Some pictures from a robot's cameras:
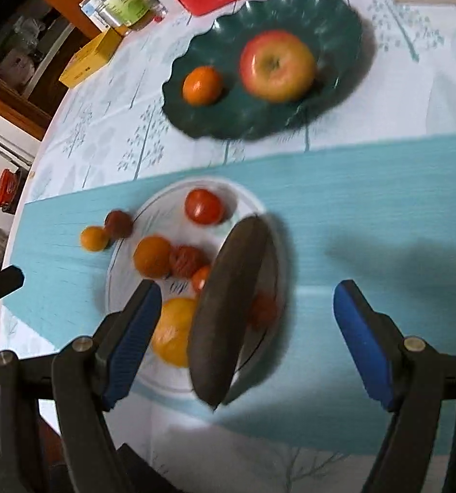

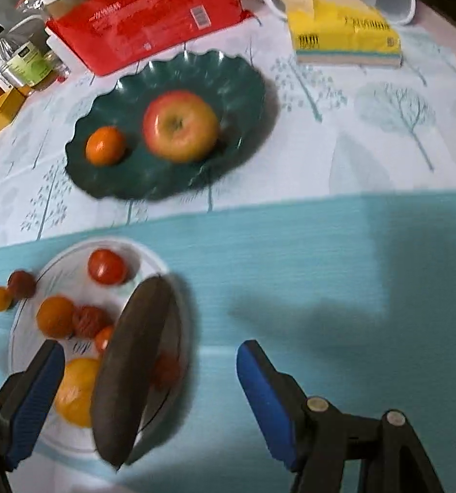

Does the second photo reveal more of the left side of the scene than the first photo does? no
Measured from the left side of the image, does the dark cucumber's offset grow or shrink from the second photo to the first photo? grow
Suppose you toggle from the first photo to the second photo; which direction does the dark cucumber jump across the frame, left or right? left
